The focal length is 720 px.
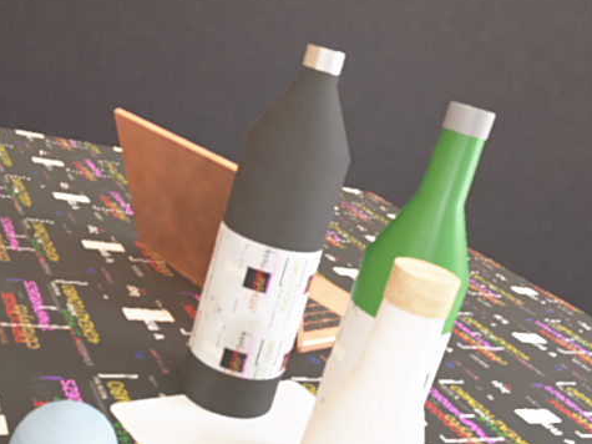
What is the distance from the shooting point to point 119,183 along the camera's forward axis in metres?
1.235

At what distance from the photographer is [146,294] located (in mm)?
807

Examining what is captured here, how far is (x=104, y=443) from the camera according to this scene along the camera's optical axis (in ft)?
1.406

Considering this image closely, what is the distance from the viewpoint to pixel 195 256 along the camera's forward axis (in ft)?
2.812

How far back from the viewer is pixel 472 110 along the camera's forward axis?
0.478 m

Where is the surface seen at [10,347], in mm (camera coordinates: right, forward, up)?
(-247, 610, -109)

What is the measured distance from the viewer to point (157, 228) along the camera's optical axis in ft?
2.954

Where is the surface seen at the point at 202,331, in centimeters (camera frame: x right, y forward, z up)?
(-7.9, 60.4, -9.2)

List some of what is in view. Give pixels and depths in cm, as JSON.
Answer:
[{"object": "bottle", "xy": [367, 433], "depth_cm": 32.6}]

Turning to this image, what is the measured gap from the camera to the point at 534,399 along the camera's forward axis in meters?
0.848

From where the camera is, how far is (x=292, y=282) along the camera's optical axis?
584 millimetres

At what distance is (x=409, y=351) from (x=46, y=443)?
0.226m
